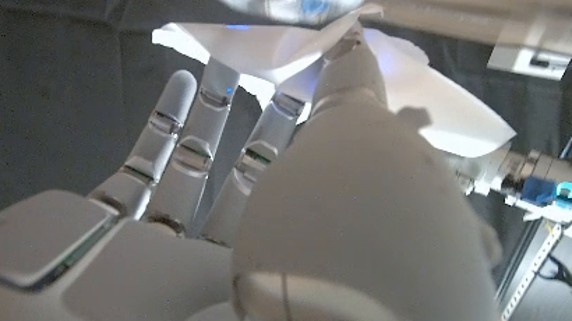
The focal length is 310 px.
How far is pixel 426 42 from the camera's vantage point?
0.832 metres

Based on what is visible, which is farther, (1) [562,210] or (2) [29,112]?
(2) [29,112]

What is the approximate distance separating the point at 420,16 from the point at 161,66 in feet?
1.639

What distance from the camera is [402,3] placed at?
45.2cm

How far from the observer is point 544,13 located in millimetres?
370

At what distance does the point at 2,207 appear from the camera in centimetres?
67.6

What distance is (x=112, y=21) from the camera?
592 mm

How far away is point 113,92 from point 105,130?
0.087 m

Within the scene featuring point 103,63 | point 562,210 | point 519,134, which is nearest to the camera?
point 562,210

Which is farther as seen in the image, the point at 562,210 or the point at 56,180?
the point at 56,180

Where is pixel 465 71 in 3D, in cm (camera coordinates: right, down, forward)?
(45.1, -21.0, 87.9)

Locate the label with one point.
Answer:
[417, 87]

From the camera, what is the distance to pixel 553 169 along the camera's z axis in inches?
14.23

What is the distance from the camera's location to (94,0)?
0.572 m

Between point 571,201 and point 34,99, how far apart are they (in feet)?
2.882

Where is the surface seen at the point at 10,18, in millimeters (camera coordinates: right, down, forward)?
(-545, -260, 547)

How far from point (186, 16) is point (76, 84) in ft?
0.906

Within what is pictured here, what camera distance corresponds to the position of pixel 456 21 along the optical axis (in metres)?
0.537
